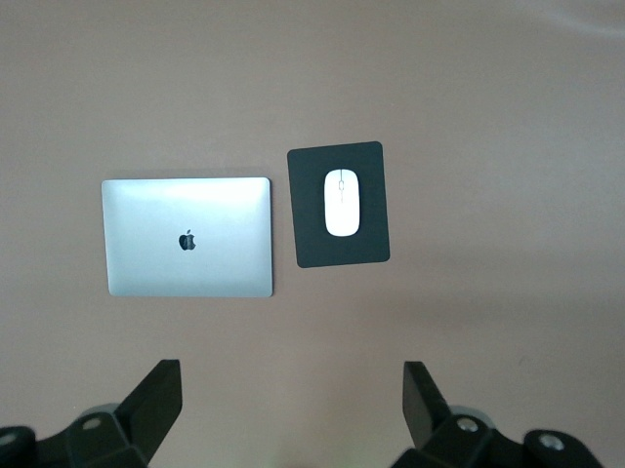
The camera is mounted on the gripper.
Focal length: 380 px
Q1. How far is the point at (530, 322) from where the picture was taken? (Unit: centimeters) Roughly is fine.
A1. 66

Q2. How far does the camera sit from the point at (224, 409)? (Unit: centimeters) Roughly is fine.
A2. 71

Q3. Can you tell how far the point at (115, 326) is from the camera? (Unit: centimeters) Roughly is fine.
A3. 70

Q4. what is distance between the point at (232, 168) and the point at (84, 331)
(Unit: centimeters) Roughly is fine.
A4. 42

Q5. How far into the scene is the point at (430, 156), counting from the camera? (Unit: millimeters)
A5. 644

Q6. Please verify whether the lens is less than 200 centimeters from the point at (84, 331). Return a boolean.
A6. true

